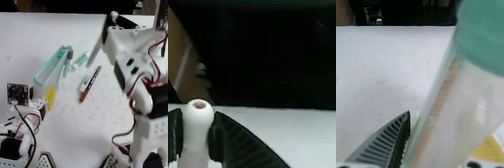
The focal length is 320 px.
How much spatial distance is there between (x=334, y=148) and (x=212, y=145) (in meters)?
0.421

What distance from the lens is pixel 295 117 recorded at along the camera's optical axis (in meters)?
0.576

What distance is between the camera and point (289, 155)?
1.700 feet

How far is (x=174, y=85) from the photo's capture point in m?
1.378

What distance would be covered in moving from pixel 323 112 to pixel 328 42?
0.133m

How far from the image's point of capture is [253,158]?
10.6 cm

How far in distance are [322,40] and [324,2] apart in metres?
0.121

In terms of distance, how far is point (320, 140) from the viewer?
1.753 ft

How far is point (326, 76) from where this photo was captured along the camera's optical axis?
2.275ft

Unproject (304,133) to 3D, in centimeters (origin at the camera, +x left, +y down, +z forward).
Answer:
(-8.3, 8.0, 54.8)

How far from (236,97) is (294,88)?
14.7 centimetres

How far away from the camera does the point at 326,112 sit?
57.8 cm

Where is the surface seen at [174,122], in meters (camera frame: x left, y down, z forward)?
(0.029, 0.015, 0.123)

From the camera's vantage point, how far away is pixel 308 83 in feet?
2.340

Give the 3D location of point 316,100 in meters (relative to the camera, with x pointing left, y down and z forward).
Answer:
(-0.138, 0.036, 0.742)

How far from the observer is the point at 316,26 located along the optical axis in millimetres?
585
